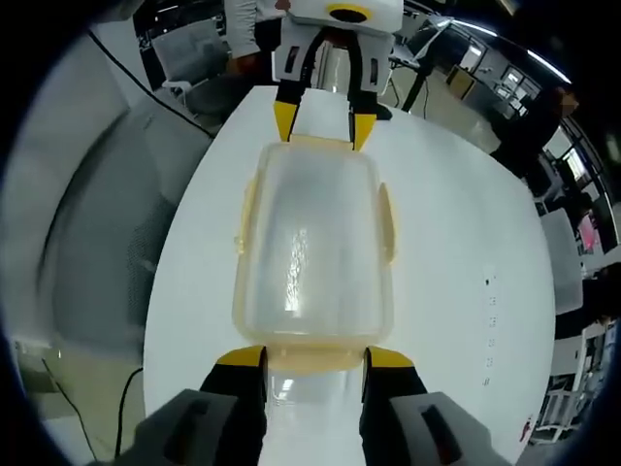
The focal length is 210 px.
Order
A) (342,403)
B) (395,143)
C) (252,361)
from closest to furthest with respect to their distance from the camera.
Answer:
(252,361)
(342,403)
(395,143)

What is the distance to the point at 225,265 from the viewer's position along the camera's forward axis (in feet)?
0.857

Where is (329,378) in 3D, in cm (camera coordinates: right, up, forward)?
(2.3, -16.9, 22.4)

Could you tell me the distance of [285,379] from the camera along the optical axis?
219mm

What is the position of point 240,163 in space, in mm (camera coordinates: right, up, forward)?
(-126, 148, 325)

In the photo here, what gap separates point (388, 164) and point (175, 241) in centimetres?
40.6

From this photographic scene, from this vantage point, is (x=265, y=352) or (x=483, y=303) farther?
(x=483, y=303)

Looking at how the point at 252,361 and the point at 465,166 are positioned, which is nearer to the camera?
the point at 252,361

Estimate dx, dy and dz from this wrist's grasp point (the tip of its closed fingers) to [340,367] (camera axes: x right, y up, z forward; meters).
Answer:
(0.008, -0.024, -0.010)

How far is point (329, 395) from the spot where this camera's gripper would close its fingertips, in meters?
0.164

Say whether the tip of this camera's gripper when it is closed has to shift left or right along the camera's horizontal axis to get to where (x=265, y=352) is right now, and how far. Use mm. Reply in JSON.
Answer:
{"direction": "left", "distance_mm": 36}

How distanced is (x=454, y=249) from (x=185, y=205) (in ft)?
1.571

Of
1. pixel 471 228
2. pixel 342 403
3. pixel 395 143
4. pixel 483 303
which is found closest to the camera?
pixel 342 403

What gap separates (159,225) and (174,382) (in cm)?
25.1

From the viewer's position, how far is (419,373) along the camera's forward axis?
0.234 m

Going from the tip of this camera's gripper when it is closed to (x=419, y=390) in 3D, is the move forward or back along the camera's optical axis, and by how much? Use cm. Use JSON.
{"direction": "back", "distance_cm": 7.0}

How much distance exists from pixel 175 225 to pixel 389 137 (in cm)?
47.2

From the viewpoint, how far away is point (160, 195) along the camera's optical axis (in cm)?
27.4

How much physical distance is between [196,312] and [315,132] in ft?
1.271

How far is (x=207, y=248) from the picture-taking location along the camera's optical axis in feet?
0.875

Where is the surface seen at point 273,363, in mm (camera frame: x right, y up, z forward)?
(-24, -73, 112)

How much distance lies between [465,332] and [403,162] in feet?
1.164

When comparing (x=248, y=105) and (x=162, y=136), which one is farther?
(x=248, y=105)

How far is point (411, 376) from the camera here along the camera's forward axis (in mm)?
68

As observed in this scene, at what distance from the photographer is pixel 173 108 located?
0.240m

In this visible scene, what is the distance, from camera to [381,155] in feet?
1.215

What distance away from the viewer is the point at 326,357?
11.8 cm
